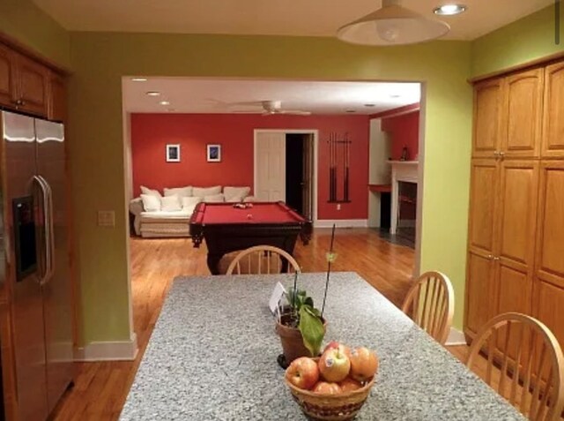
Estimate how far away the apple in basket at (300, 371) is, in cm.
115.7
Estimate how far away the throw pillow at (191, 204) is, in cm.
1012.5
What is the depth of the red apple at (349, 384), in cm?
116.0
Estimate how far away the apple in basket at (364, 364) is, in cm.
116.5
